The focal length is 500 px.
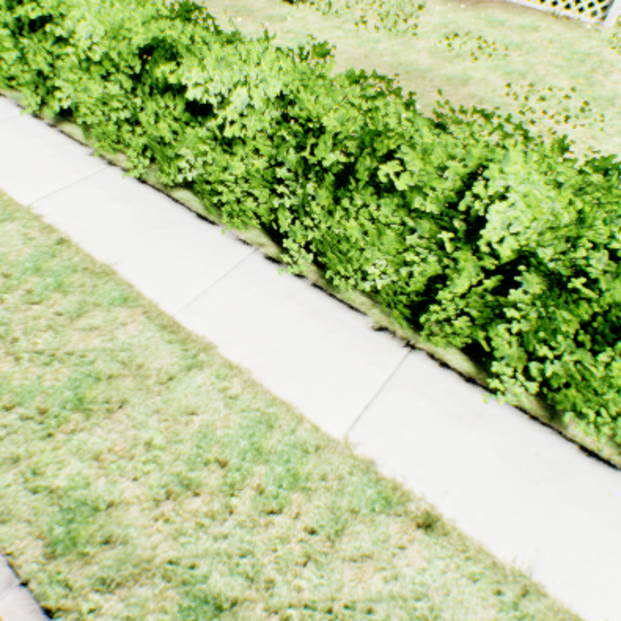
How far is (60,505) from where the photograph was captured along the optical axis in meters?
3.27

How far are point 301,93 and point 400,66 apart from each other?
6000mm

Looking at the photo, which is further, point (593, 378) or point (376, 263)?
point (376, 263)

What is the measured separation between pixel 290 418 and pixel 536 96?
300 inches

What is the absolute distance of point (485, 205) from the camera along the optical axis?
3.46m

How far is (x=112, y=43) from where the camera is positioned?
4.65 meters

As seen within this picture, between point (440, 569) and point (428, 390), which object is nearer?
point (440, 569)

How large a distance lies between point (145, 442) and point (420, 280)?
2.44 meters

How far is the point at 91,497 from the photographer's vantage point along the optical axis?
3.33m

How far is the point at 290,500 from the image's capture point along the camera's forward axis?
3521mm

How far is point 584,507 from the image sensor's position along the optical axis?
3819 millimetres

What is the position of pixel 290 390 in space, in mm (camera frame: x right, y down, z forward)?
(-179, 607, 4063)

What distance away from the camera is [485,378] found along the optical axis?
173 inches

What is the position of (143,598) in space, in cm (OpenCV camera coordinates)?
(-97, 163, 304)

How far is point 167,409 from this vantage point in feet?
12.5

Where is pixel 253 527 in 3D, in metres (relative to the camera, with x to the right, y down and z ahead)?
(-0.38, 1.36, 3.38)

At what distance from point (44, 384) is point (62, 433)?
1.49 feet

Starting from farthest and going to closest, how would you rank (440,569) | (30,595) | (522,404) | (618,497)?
(522,404), (618,497), (440,569), (30,595)

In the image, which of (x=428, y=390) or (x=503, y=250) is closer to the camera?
(x=503, y=250)

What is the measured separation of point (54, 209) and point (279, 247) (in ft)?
7.97

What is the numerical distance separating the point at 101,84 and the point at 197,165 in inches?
59.9

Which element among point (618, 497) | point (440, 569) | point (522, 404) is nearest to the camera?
point (440, 569)

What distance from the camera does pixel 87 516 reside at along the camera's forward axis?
10.7 ft
